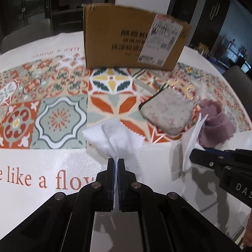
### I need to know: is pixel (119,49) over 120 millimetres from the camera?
yes

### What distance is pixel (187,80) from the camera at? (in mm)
292 millimetres

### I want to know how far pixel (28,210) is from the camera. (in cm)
8.6 centimetres

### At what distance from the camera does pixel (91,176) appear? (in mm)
131 millimetres

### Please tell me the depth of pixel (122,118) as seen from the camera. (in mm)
182 millimetres

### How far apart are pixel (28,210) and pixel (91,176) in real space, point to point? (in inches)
4.2 inches

